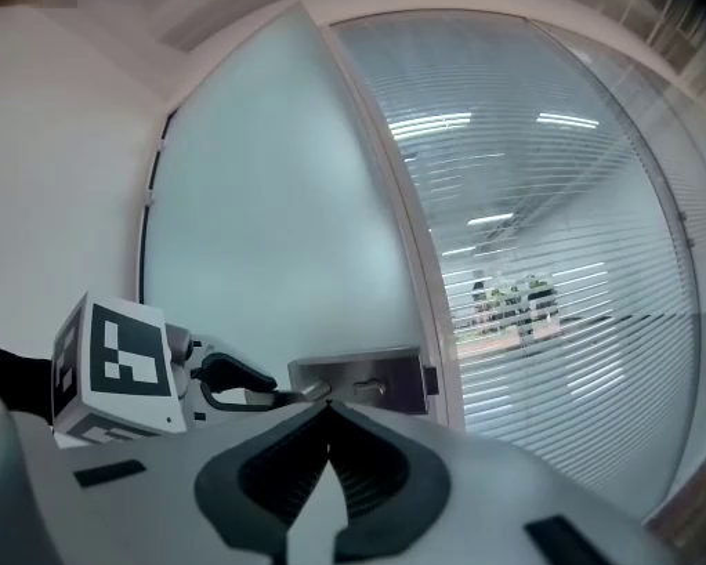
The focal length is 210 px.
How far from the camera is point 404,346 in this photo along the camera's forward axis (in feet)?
1.143

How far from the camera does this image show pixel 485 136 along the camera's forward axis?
1.241 feet

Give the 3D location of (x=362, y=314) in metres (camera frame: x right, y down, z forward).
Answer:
(0.018, 0.057, 0.370)

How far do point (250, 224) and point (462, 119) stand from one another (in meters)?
0.541

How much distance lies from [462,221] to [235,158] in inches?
22.54

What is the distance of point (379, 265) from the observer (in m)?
0.376

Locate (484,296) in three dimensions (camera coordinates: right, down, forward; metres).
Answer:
(0.232, 0.022, 0.341)

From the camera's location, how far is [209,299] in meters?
0.421

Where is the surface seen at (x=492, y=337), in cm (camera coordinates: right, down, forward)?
(24.7, 9.4, 32.9)

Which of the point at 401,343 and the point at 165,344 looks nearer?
the point at 165,344

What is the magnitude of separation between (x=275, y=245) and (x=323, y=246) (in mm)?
106

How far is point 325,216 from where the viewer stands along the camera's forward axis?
0.406 m

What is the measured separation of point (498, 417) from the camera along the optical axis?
304 millimetres

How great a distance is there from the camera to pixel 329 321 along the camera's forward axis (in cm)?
37.6

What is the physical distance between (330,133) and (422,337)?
483 millimetres

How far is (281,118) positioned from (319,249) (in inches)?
16.32

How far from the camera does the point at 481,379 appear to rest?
0.321m

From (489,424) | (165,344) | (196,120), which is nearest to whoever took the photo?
(165,344)

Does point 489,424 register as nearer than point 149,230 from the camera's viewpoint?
Yes

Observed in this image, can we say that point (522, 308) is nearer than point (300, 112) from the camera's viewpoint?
Yes

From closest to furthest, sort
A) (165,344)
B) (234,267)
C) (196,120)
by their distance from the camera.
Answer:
(165,344), (234,267), (196,120)

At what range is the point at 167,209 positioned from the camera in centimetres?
49.7

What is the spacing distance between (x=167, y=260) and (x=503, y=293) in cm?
81.0
